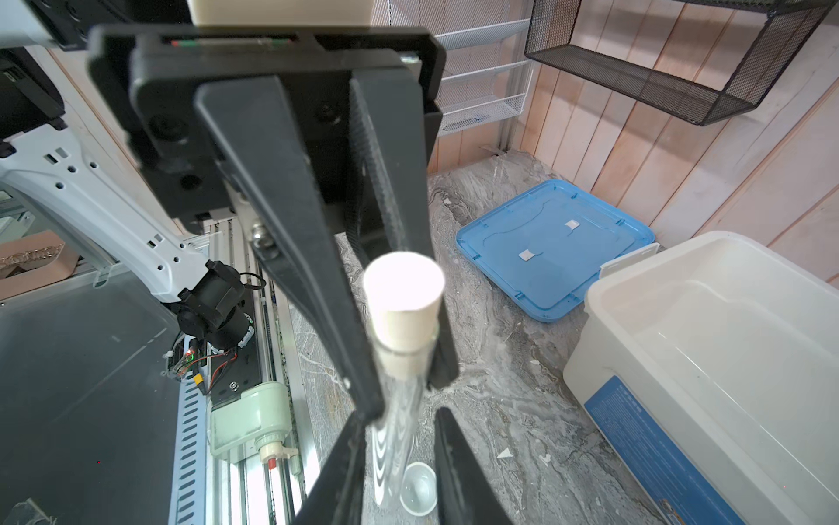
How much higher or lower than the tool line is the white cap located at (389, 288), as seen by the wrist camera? Move 0.059m up.
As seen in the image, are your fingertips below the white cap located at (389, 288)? Yes.
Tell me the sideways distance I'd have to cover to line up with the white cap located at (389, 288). Estimate: 0.001m to the left.
